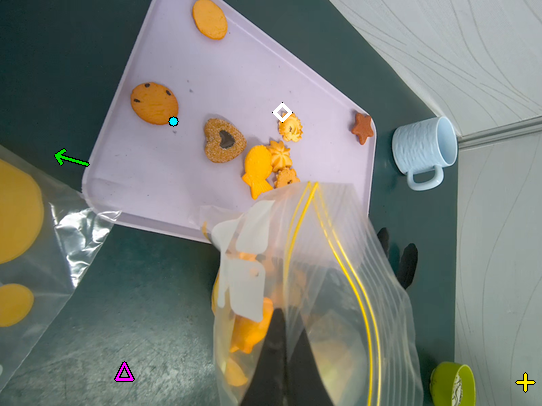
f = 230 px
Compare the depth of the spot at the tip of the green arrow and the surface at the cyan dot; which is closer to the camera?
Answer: The spot at the tip of the green arrow
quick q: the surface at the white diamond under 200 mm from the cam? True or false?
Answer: False
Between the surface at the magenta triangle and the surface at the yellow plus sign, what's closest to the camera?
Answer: The surface at the magenta triangle
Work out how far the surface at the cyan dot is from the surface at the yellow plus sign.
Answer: 811 mm
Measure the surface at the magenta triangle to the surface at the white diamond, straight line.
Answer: 321 mm
